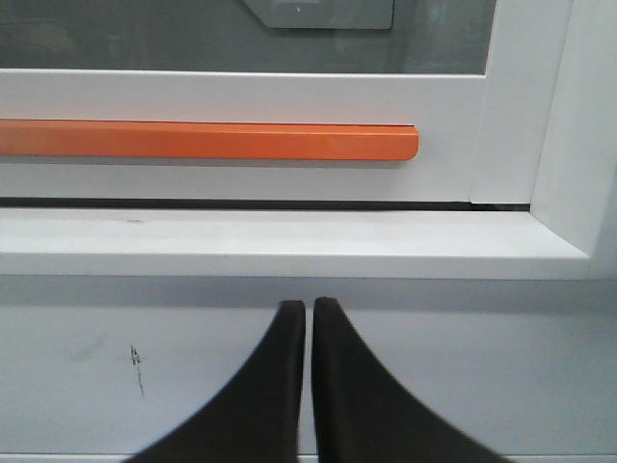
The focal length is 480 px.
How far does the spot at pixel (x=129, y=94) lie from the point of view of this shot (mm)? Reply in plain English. Relative to the camera, the spot at pixel (x=129, y=94) sits at a depth of 374mm.
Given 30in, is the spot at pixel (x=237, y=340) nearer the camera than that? yes
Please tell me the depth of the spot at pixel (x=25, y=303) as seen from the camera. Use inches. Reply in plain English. From where the picture was taken, the spot at pixel (x=25, y=303) is about 14.3in away.
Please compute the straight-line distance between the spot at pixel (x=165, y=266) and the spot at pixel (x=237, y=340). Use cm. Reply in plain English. The 3D distance between the spot at pixel (x=165, y=266) and the spot at pixel (x=237, y=340) comes to 8.5cm.
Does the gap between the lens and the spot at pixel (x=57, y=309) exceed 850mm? no
